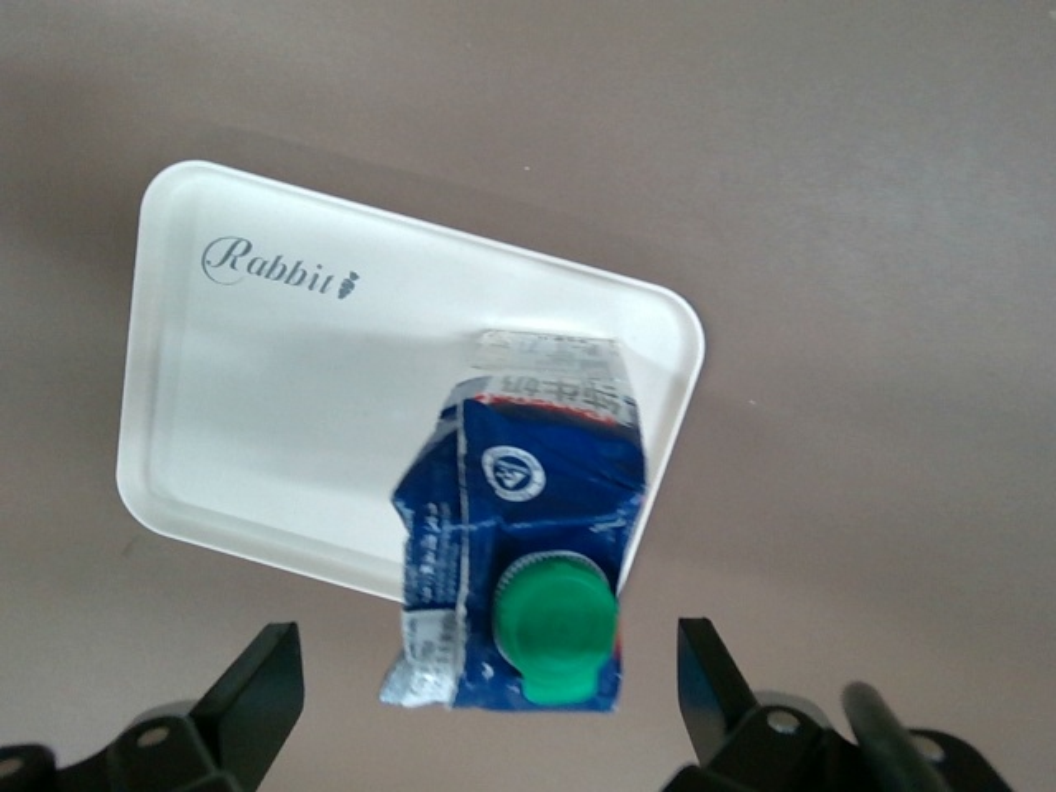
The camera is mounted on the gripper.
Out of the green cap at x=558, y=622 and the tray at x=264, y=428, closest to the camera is the green cap.
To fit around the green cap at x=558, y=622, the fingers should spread 31 millimeters.
